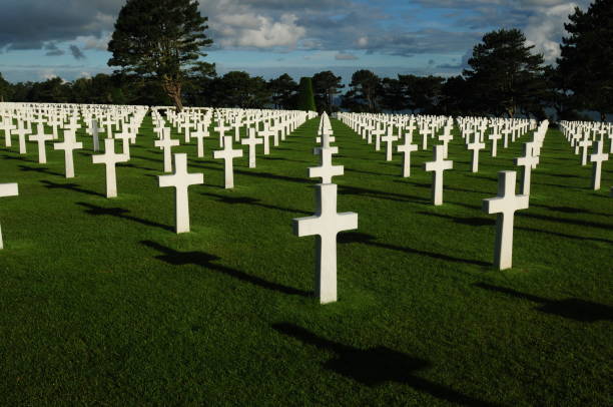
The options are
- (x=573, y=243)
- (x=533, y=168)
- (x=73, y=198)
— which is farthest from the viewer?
(x=533, y=168)

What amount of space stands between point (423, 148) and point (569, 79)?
35.8m

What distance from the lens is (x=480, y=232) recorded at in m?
7.41

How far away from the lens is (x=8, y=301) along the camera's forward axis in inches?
185

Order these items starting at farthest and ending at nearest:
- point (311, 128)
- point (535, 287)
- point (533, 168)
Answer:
point (311, 128) > point (533, 168) > point (535, 287)

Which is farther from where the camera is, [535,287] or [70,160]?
[70,160]

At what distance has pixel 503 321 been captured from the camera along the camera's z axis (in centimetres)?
439

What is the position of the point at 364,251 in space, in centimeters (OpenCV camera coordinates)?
(66, 55, 634)

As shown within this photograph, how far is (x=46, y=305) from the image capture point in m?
4.61

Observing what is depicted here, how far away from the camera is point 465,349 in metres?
3.89

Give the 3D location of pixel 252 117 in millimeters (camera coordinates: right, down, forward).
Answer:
(-3359, -5367, 34500)

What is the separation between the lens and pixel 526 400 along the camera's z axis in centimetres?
325

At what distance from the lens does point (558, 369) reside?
361cm

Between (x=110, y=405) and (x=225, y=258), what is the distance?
9.57ft

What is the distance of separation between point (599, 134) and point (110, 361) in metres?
31.2

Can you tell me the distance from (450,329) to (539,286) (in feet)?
4.87

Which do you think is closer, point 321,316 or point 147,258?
point 321,316

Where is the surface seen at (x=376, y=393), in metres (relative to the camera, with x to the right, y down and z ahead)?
(0.42, 1.14, 3.31)

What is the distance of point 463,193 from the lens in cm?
1054

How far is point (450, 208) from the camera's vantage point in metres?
9.09

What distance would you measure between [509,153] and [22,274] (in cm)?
1749

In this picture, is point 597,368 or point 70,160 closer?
point 597,368

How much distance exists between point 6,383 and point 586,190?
10.8 m
